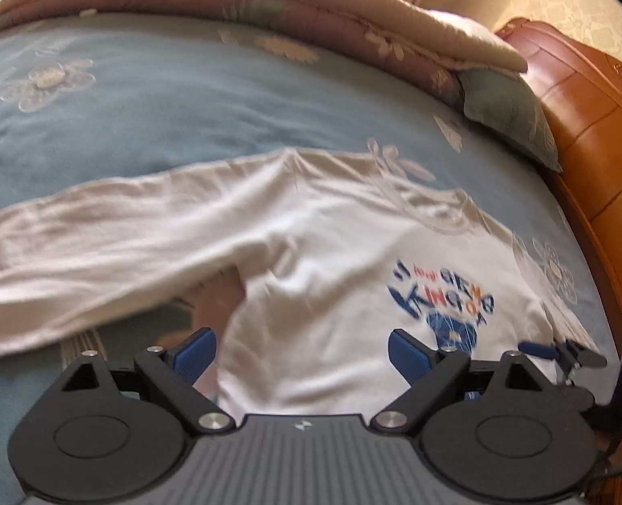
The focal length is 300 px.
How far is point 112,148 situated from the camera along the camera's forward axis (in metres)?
0.238

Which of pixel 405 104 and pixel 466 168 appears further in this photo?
pixel 405 104

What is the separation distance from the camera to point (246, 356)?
0.603ft

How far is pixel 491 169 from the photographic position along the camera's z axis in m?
0.568

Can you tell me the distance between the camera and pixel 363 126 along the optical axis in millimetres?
431

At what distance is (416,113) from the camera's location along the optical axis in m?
0.565

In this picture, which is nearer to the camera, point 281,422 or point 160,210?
point 281,422

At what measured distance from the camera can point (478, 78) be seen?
0.677 meters

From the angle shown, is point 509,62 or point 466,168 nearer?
point 466,168

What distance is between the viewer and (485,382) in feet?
0.268

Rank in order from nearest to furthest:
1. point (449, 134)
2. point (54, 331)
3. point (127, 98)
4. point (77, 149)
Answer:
point (54, 331)
point (77, 149)
point (127, 98)
point (449, 134)

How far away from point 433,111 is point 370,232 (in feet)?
1.734

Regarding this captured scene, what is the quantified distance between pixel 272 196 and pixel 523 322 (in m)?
0.341

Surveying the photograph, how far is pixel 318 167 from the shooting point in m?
0.324

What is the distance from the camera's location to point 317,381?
0.632ft

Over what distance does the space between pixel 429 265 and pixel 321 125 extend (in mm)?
234

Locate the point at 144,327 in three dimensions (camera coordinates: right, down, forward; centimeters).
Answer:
(-10.7, 4.8, 17.0)

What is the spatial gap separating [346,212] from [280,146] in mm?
110

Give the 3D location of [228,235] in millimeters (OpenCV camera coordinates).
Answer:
(-65, -14, 233)

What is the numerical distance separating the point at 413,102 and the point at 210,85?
47.3cm

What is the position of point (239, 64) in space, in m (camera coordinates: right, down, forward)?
(-0.117, -0.316, 0.426)

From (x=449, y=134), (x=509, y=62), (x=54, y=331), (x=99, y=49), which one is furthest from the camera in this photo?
(x=509, y=62)

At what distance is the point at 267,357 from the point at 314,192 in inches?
6.78
